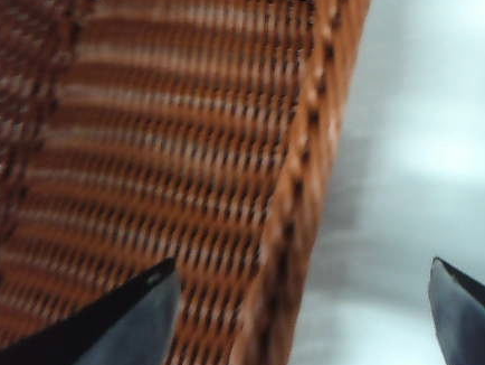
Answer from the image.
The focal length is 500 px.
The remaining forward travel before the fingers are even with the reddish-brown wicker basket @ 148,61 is 12.7 centimetres.
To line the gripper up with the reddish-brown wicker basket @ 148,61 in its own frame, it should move 7.4 centimetres left and 3.6 centimetres up.
